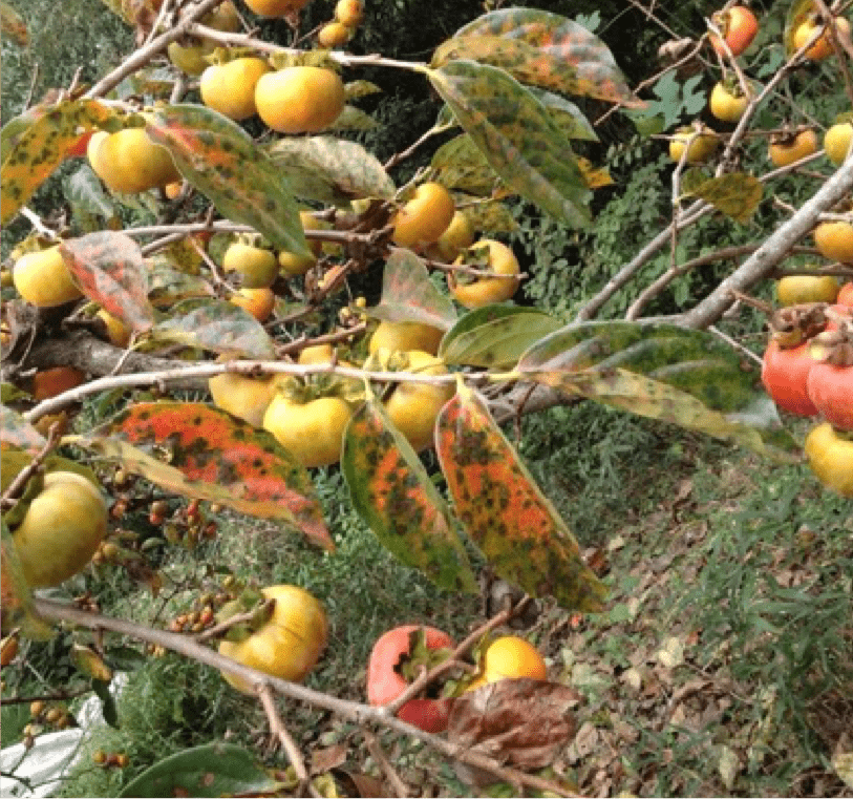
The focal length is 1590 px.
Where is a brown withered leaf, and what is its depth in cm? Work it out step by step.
Location: (515, 721)
Edges: (448, 723), (574, 719)
Size in the image = sqrt((574 - 448)^2 + (723 - 719)^2) = 126 px
Physical size ≈ 6.6 cm
Depth = focal length * physical size / size in the image = 1590 * 6.6 / 126 = 83.3 cm
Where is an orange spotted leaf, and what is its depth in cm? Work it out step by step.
Location: (213, 461)
Edges: (110, 421), (320, 509)
Size in the image = sqrt((320 - 110)^2 + (509 - 421)^2) = 228 px
Physical size ≈ 12.4 cm
Depth = focal length * physical size / size in the image = 1590 * 12.4 / 228 = 86.5 cm
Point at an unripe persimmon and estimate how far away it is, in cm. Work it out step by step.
Location: (60, 529)
Edges: (34, 587), (84, 477)
Size in the image = sqrt((84 - 34)^2 + (587 - 477)^2) = 121 px
Physical size ≈ 6.6 cm
Depth = focal length * physical size / size in the image = 1590 * 6.6 / 121 = 86.7 cm
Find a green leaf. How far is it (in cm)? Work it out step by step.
Location: (663, 379)
Edges: (539, 341), (795, 442)
Size in the image = sqrt((795 - 539)^2 + (442 - 341)^2) = 275 px
Physical size ≈ 13.9 cm
Depth = focal length * physical size / size in the image = 1590 * 13.9 / 275 = 80.4 cm
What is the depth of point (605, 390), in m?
0.791
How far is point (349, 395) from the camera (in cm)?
95.6
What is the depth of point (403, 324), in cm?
104.8
